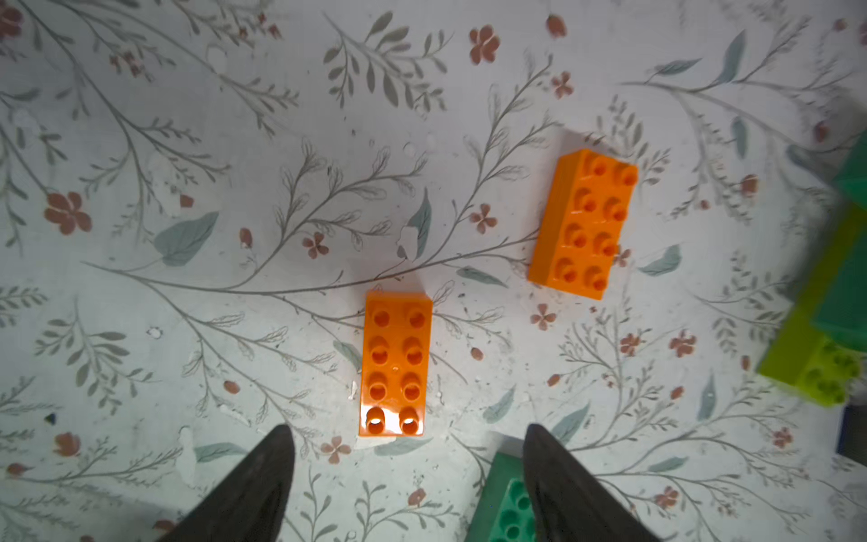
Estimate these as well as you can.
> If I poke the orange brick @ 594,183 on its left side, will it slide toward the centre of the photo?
No.
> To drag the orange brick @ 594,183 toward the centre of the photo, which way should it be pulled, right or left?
Left.
